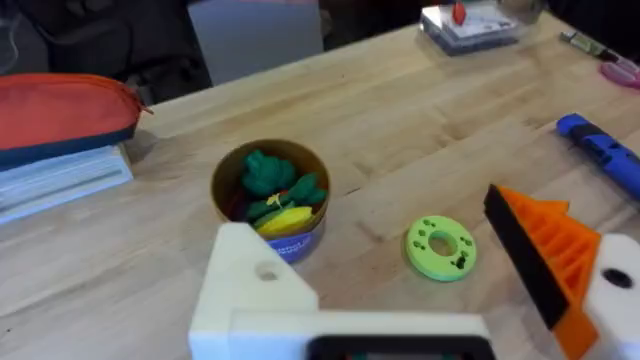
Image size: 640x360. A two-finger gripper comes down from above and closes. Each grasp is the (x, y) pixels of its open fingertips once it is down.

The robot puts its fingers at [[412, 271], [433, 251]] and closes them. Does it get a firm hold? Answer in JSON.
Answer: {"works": true}

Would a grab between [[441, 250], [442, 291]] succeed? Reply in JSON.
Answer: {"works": true}

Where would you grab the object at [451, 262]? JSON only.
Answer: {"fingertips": [[441, 251], [476, 274]]}

